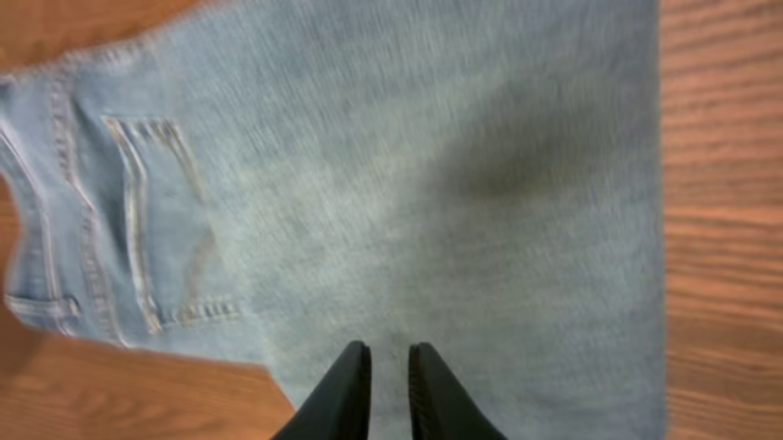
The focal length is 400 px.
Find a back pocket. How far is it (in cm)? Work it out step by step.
Pixel: (178, 273)
Endpoints: (137, 119), (192, 322)
Span in pixels = sqrt((192 - 137)**2 + (322 - 119)**2) = 210 px
Physical span ~ 15.0 cm
Depth = focal length * physical span / span in pixels = 400 * 15.0 / 210 = 28.6 cm
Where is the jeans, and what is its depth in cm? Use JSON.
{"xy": [313, 172], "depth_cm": 23.9}
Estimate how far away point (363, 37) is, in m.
0.216
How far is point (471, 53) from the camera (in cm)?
20.0
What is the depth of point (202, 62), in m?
0.252
